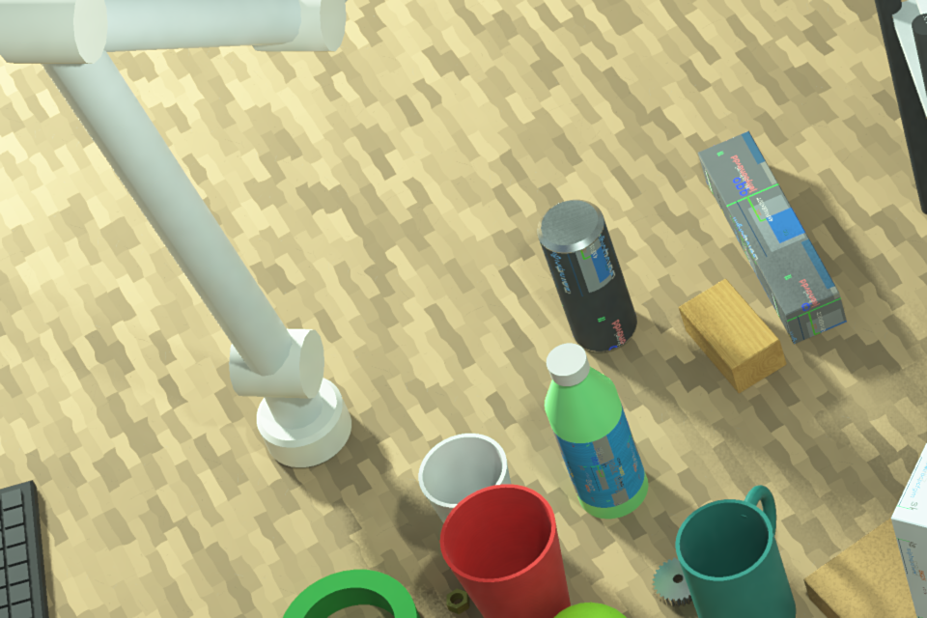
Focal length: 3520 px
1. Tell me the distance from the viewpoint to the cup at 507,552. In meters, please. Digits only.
2.65
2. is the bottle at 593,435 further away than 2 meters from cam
yes
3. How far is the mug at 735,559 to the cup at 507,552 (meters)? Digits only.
0.17
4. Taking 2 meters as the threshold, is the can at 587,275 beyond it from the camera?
yes
